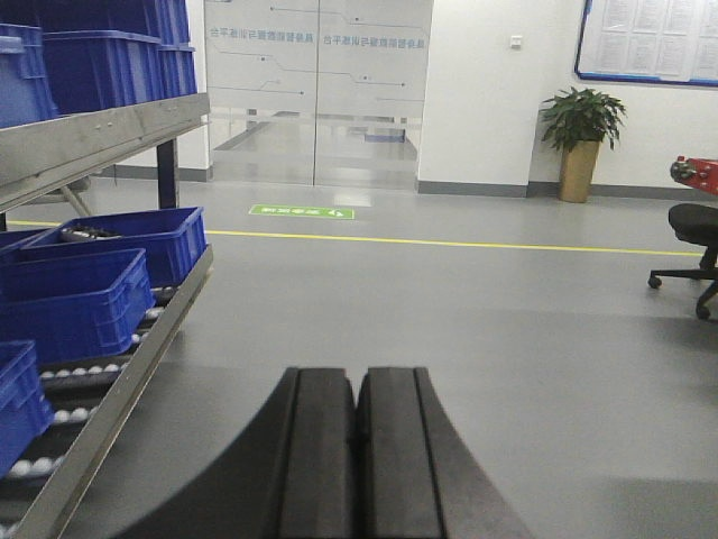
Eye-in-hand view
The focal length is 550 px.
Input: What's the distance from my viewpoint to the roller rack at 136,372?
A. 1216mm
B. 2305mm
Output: A. 1216mm
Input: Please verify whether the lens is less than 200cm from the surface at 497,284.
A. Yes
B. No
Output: B. No
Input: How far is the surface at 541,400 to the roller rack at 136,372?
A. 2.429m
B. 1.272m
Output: B. 1.272m
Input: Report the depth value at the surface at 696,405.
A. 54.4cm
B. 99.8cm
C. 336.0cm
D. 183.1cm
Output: D. 183.1cm
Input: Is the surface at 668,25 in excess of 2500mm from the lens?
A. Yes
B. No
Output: A. Yes
